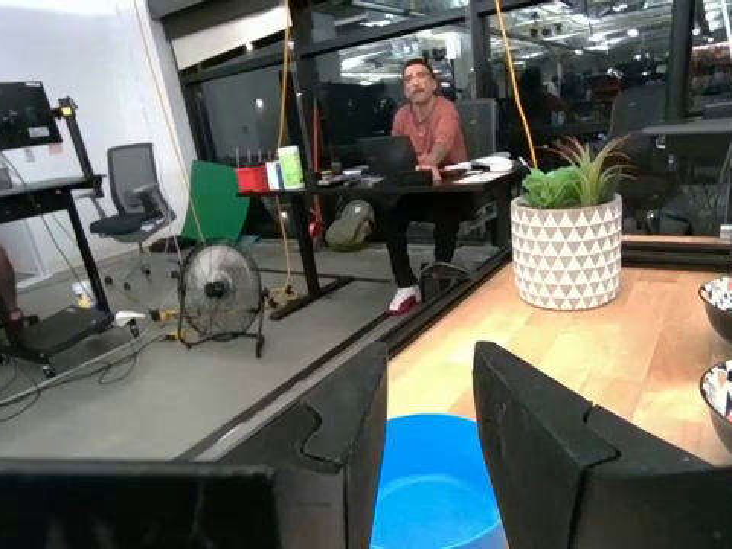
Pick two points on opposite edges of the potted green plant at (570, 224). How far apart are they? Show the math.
Physical size ≈ 12.7 cm
Opposite edges: (511, 222), (620, 226)
Size in pixels = √((620 − 511)² + (226 − 222)²) = 109 px
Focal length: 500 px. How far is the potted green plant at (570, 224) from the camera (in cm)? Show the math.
Depth = focal length × physical size ÷ size in pixels = 500 × 12.7 ÷ 109 = 58.3 cm
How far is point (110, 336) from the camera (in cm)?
297.2
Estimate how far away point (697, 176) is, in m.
1.152
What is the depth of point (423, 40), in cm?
336.6
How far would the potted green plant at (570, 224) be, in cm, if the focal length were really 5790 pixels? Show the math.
Depth = focal length × physical size ÷ size in pixels = 5790 × 12.7 ÷ 109 = 674.6 cm
